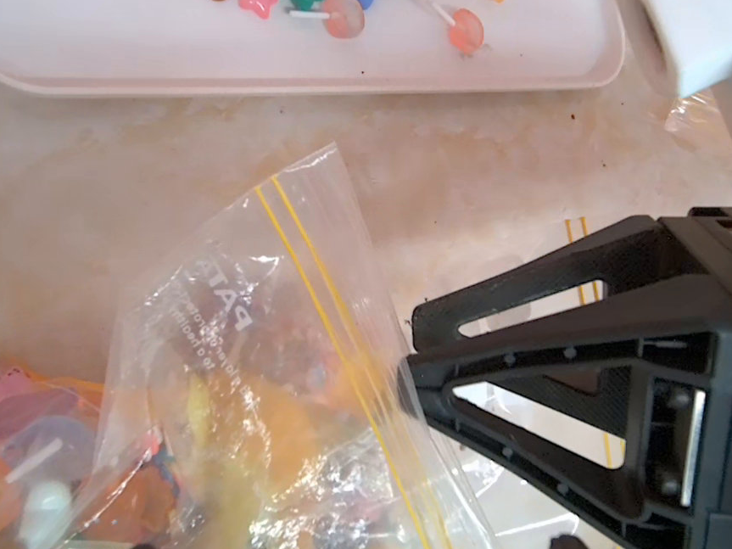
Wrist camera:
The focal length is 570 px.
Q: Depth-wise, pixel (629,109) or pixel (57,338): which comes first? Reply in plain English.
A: Should be pixel (57,338).
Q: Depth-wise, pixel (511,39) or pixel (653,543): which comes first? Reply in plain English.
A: Should be pixel (653,543).
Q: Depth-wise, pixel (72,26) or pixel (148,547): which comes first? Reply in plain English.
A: Should be pixel (148,547).
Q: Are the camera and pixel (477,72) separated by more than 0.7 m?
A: No.
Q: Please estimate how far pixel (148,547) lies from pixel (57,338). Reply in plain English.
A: Roughly 0.163 m in a straight line.
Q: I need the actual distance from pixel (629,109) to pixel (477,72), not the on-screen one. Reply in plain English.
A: approx 0.134 m
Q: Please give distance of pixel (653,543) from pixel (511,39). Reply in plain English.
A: They're about 0.283 m apart.
